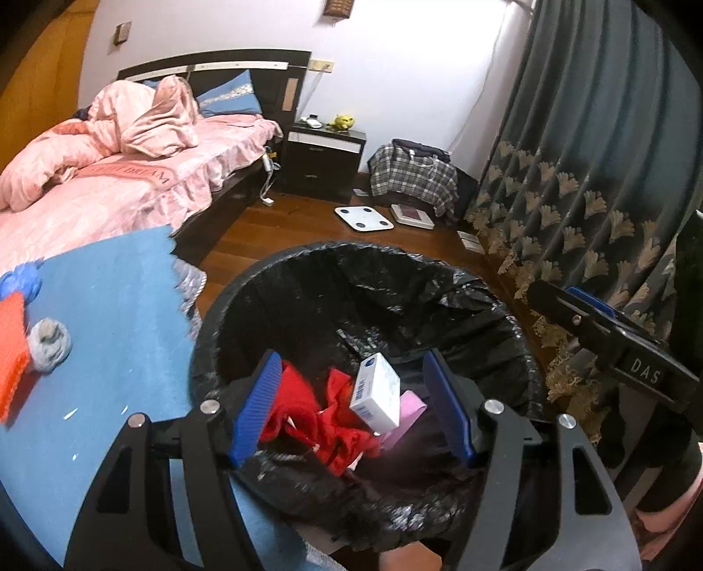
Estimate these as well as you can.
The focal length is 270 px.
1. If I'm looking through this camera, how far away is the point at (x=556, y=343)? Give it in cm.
Roughly 92.4 cm.
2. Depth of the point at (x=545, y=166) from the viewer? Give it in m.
I'd estimate 1.100 m.
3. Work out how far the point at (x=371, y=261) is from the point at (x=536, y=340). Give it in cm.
It comes to 109.6 cm.
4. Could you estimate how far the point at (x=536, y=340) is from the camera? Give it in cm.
The point at (x=536, y=340) sits about 103.4 cm away.
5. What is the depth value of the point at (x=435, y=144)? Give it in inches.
Around 70.2 in.
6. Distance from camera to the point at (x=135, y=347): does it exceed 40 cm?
nope
